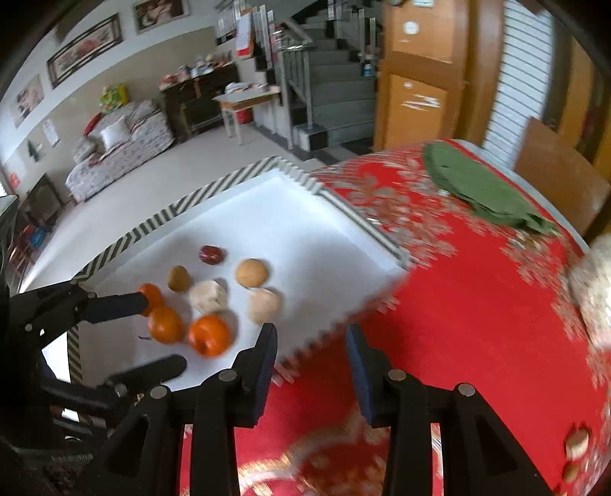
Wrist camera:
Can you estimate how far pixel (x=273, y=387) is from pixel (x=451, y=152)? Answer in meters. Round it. 0.44
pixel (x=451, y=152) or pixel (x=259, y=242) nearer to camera pixel (x=259, y=242)
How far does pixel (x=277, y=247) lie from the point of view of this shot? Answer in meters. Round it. 0.23
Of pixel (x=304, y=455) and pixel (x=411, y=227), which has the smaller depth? pixel (x=304, y=455)
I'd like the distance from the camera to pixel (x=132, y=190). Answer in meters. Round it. 1.86
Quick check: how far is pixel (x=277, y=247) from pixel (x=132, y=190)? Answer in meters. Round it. 2.57
